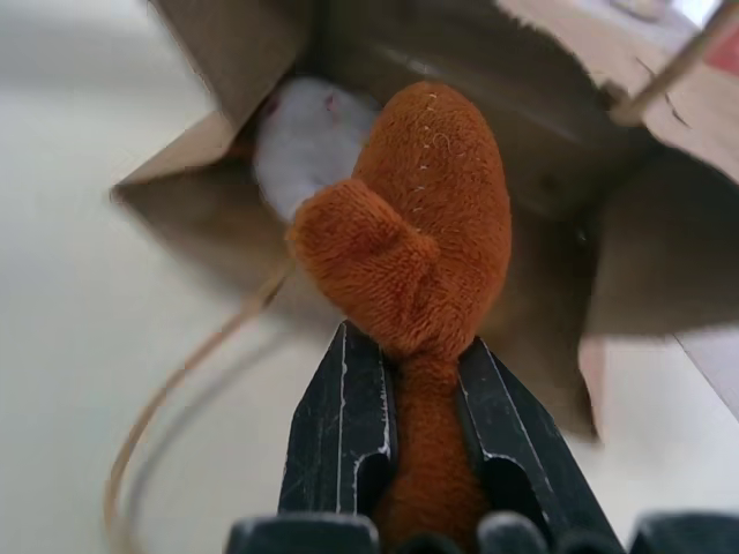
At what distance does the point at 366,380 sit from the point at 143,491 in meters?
0.113

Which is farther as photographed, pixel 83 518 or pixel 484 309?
pixel 83 518

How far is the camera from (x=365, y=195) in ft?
0.238

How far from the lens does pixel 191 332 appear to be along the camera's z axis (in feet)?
0.569

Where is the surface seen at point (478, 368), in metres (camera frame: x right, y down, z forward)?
(0.018, 0.014, 0.072)

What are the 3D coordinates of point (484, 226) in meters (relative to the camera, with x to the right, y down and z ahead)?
(0.022, -0.009, 0.083)

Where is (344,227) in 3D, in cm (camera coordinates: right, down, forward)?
(-0.3, -0.8, 6.9)

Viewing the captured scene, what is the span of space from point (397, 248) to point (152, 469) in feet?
0.401

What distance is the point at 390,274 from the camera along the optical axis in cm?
7.1

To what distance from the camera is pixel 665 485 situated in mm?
197

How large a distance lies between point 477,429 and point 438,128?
59 mm

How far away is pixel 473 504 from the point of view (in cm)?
5.9

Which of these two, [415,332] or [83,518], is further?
[83,518]

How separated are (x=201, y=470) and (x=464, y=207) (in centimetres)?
12.4

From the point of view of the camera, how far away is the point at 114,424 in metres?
0.148

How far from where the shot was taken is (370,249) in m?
0.071

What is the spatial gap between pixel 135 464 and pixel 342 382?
11.2 cm

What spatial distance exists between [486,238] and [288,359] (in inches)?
4.63

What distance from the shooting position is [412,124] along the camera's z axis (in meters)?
0.093

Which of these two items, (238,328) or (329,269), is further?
(238,328)

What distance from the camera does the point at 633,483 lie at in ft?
0.630
